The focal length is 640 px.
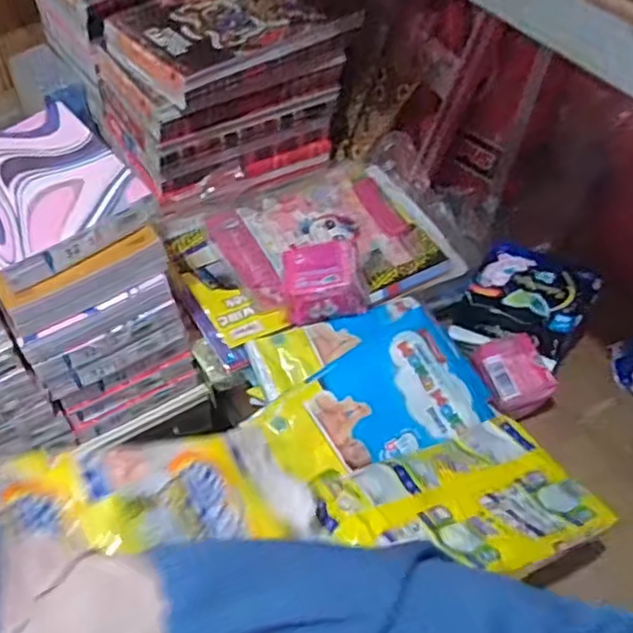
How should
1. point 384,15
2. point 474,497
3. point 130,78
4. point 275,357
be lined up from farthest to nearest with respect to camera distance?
1. point 384,15
2. point 130,78
3. point 275,357
4. point 474,497

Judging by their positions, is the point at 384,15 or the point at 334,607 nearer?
the point at 334,607

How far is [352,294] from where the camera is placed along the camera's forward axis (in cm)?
70.8

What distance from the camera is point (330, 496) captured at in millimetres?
503

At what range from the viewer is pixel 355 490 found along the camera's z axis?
1.679ft

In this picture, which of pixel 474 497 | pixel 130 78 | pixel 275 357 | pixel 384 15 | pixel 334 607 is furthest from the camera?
pixel 384 15

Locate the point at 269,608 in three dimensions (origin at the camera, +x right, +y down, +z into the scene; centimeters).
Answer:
(-1.9, 12.1, 25.2)

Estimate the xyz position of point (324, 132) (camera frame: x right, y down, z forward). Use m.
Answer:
(-0.001, -0.231, 0.901)

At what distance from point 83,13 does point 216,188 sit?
0.854ft

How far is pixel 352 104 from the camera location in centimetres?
93.3

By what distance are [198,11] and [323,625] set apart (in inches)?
29.95

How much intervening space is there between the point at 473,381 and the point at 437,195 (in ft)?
1.16

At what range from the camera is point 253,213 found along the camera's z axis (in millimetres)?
834

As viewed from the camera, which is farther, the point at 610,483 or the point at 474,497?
the point at 610,483

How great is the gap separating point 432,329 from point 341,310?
98 millimetres

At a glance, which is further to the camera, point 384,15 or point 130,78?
point 384,15

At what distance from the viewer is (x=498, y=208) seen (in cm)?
93.6

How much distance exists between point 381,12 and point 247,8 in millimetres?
161

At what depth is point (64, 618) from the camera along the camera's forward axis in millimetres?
202

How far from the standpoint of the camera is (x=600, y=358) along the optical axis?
33.37 inches

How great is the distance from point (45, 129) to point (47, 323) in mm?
224

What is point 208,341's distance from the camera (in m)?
0.72

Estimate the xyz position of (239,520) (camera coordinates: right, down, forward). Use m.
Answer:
(-0.052, 0.138, 0.415)
